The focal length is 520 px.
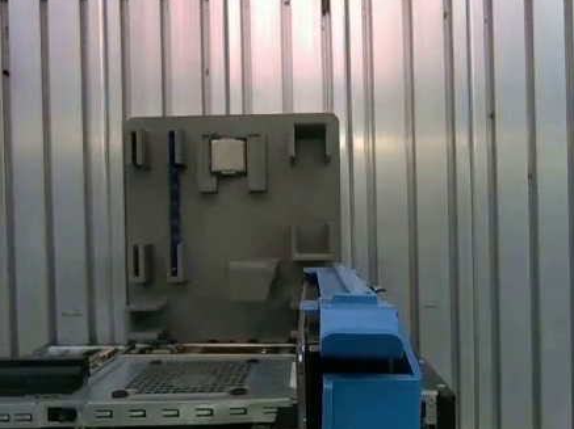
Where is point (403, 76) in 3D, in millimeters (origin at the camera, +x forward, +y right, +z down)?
(513, 115, -136)

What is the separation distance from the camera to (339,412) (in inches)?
4.23

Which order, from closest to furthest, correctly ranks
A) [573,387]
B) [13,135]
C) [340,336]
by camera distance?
1. [340,336]
2. [573,387]
3. [13,135]

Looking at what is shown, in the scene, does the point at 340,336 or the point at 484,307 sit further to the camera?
the point at 484,307

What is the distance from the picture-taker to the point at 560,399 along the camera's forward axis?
19.54 inches

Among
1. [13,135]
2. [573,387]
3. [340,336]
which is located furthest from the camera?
[13,135]

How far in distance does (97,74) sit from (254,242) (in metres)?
0.23

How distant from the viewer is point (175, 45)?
52.5 cm

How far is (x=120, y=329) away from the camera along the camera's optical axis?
0.52 metres

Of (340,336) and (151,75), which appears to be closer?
(340,336)

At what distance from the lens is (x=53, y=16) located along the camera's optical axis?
1.741 ft

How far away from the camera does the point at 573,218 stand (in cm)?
50.1

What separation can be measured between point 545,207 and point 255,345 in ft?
1.03

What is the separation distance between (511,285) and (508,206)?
78 mm

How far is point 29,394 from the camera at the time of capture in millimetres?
363

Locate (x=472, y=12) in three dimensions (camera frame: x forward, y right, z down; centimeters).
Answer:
(51.1, 18.3, -20.0)

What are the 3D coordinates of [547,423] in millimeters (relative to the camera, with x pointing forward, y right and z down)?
(496, 258, 208)

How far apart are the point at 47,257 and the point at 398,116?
0.38 metres

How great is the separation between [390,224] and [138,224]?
0.25 metres

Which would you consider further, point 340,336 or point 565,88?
point 565,88

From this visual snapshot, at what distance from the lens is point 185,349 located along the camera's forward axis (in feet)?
1.59

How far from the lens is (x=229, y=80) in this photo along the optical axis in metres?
0.52

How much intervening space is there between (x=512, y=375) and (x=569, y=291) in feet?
0.33
